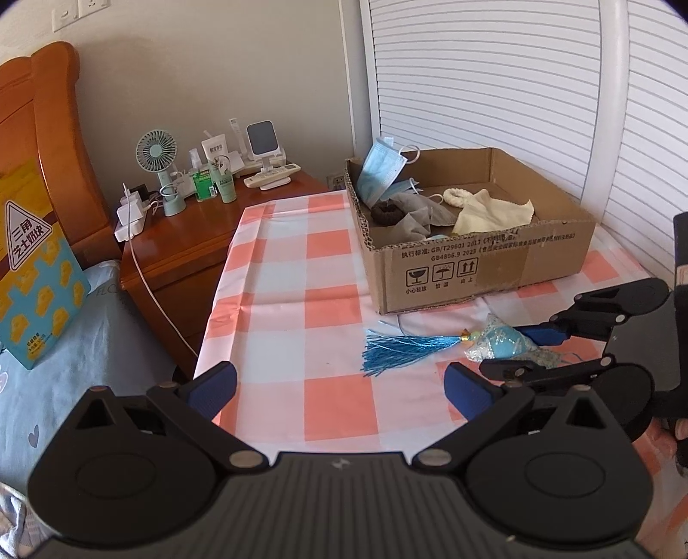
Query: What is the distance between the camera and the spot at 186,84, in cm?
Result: That's 66.8 centimeters.
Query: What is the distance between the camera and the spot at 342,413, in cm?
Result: That's 23.1 centimeters.
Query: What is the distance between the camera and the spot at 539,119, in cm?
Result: That's 45.9 centimeters.
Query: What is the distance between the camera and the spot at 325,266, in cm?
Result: That's 36.5 centimeters.
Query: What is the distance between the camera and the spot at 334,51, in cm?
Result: That's 79.5 centimeters.
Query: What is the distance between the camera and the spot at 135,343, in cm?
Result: That's 50.8 centimeters.
